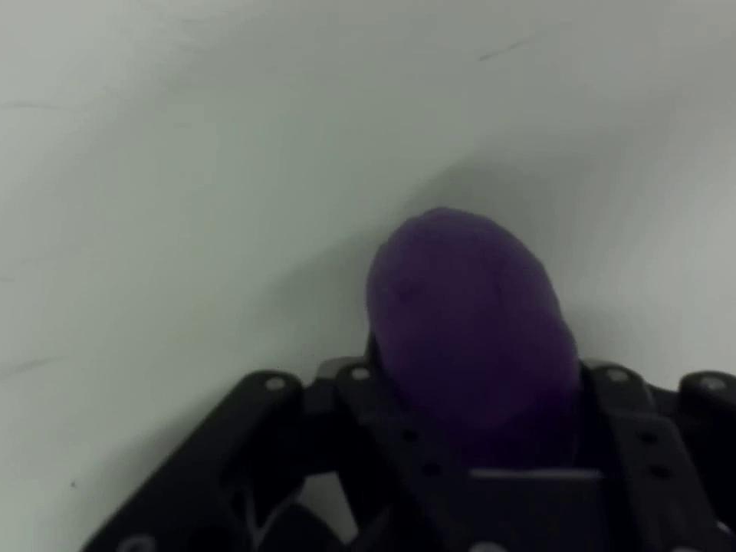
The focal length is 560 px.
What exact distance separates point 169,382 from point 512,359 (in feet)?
0.46

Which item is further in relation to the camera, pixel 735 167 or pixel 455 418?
pixel 735 167

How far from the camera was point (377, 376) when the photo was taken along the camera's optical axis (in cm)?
12.8

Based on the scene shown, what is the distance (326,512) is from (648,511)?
0.497ft

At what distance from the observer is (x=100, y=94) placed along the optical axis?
0.684 ft

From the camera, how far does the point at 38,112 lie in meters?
0.21

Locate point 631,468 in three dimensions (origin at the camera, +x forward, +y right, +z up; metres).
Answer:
(0.091, 0.041, -0.030)

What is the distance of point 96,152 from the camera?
0.21 meters

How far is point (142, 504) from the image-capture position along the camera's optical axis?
0.09m

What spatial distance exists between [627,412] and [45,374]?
21.5 centimetres

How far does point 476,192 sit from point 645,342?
0.07 meters

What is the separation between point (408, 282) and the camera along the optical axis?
0.14 meters

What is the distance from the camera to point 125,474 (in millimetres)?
222

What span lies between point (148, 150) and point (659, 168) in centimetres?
17.6

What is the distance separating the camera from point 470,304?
13.7cm

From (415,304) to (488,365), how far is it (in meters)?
0.02

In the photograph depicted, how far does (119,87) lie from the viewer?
207mm

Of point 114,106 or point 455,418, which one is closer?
point 455,418

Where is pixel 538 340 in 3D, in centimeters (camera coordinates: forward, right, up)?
(13.5, 4.0, -1.5)

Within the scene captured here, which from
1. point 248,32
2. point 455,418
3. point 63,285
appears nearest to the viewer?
point 455,418

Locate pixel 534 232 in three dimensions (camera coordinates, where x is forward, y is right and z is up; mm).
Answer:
(188, 55, 14)

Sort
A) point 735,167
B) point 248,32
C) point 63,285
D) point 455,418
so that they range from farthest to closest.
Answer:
1. point 63,285
2. point 248,32
3. point 735,167
4. point 455,418

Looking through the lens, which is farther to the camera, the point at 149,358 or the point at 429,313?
the point at 149,358
